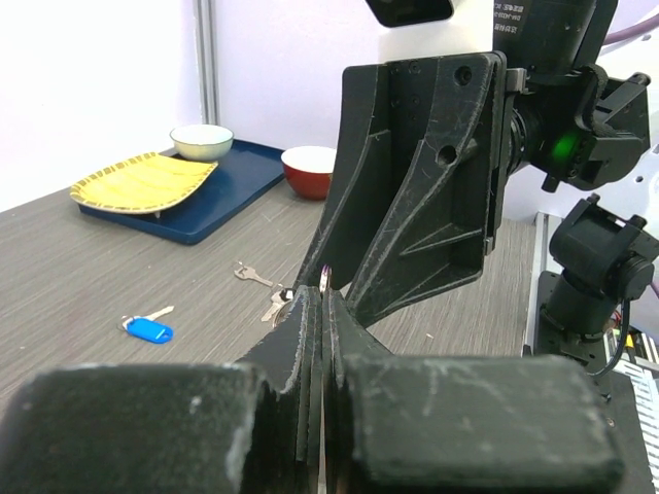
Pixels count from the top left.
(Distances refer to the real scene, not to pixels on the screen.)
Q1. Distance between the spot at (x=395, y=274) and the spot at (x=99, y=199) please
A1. 21.8 in

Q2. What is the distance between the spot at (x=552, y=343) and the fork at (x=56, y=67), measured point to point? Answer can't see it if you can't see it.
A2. can't see it

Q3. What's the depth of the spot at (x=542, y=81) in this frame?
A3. 9.0 in

